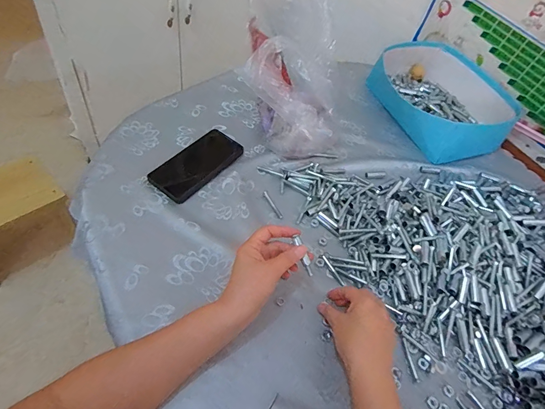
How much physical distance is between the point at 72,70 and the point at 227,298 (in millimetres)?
1133

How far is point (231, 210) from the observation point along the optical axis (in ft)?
1.79

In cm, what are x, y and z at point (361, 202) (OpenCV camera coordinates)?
(15.1, -0.3, 58.0)

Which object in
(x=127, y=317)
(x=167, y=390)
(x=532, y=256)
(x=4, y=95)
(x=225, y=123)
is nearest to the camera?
(x=167, y=390)

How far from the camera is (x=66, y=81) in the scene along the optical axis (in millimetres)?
1188

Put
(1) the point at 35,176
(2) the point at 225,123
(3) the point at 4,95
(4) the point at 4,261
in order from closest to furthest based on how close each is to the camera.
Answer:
(2) the point at 225,123 < (1) the point at 35,176 < (4) the point at 4,261 < (3) the point at 4,95

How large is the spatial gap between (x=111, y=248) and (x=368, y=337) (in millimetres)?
357

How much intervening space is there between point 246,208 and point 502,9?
0.70m

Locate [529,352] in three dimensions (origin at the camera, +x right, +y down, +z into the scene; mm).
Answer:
(342, 198, 454)

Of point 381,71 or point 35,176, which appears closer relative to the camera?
point 381,71

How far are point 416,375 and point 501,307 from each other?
0.541 feet

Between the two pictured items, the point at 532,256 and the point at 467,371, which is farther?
the point at 532,256

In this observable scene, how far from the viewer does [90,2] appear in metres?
1.02

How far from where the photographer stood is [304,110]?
22.08 inches

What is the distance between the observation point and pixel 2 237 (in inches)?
46.40

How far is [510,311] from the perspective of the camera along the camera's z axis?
0.48 m

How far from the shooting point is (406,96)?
2.461 ft

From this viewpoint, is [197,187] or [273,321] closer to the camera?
[273,321]

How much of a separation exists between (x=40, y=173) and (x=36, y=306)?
0.42 meters

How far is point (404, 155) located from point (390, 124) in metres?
0.10

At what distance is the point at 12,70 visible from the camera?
1.42 meters

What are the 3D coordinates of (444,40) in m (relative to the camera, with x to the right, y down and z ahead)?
(0.429, -0.407, 0.849)

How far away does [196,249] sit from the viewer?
1.637 feet
